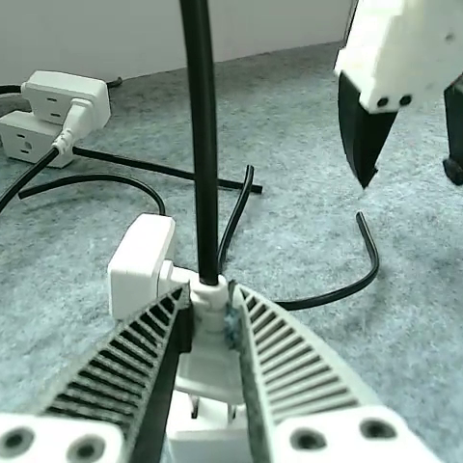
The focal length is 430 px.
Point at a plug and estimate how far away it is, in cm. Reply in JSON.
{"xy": [50, 92], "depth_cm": 27.6}
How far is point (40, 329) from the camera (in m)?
0.19
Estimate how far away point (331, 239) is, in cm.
24.3
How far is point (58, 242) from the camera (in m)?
0.24
